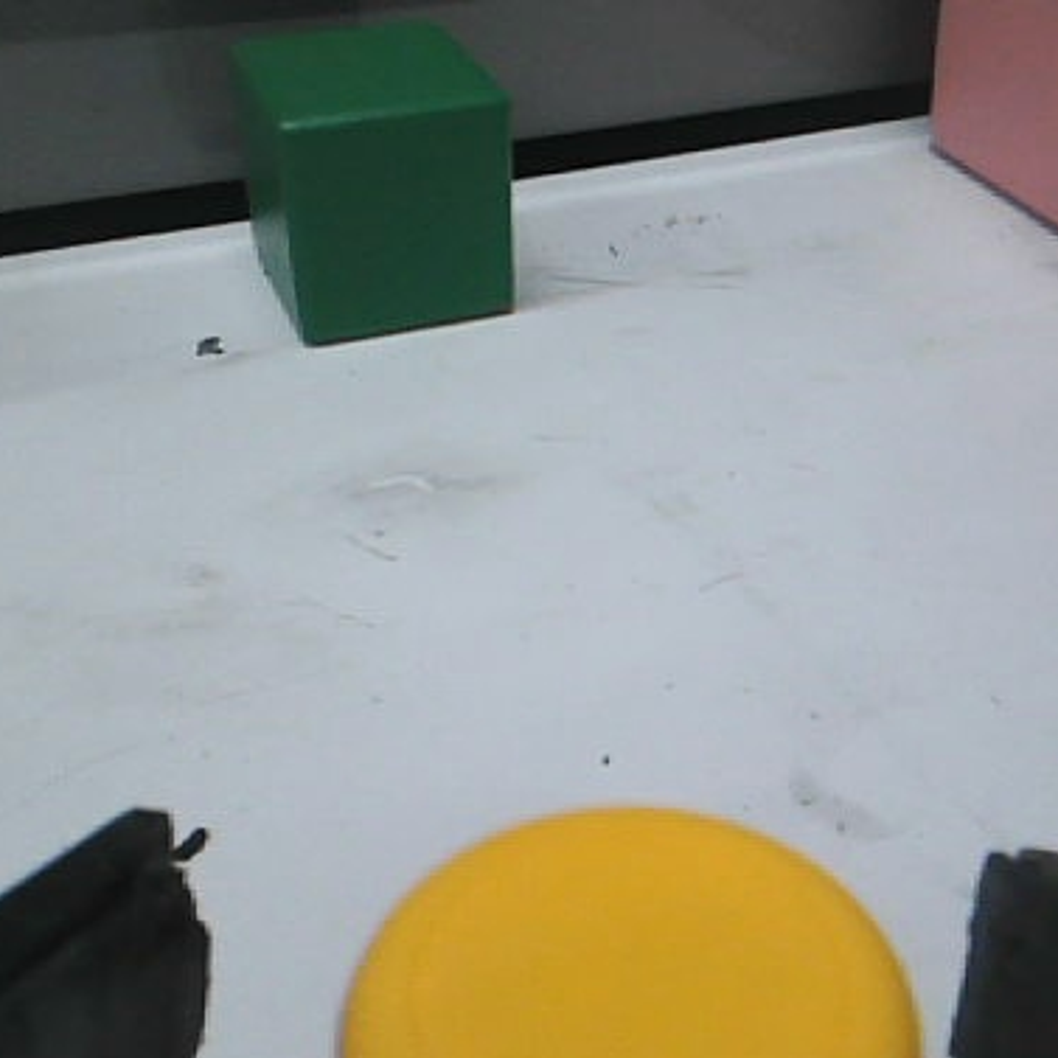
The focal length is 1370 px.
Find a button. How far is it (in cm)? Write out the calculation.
Location: (630, 1053)
Endpoints: (340, 1052), (919, 1052)
Span in pixels = 919 - 340 = 579 px
True span: about 4.0 cm
Depth = focal length * true span / span in pixels = 1370 * 4.0 / 579 = 9.5 cm
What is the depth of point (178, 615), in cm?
23.1
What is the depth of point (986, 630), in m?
0.238
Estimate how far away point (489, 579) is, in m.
0.242
